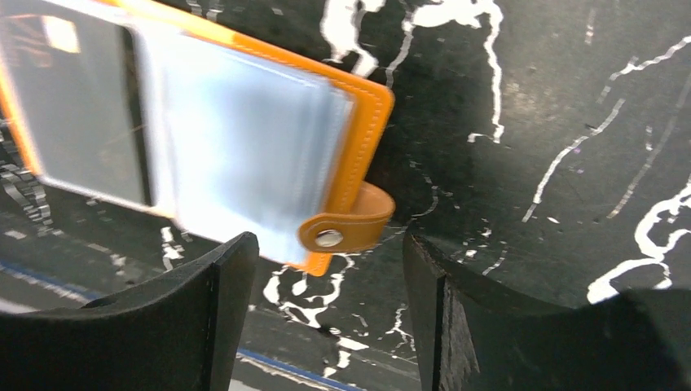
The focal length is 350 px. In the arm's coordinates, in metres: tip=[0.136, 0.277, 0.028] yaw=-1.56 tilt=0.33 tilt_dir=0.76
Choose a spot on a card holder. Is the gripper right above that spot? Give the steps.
Card holder: at (245, 152)
Spot straight below the gripper: (327, 240)
Error right in the image ≈ -0.034 m
Error up in the image ≈ 0.035 m
Image right, in the arm's axes = (cos(yaw), sin(yaw)) = (cos(-1.56), sin(-1.56)) = (0.011, -1.000)
Image up, in the arm's axes = (-sin(yaw), cos(yaw)) = (1.000, 0.011)
Move = error right × image right + error up × image up = -0.034 × (0.011, -1.000) + 0.035 × (1.000, 0.011) = (0.035, 0.034) m
Target = tip + move = (0.136, 0.277) + (0.035, 0.034) = (0.171, 0.311) m
Length of the move = √(0.035² + 0.034²) = 0.049 m
Lined up (within 0.02 m)? 0.049 ≥ 0.02, so no
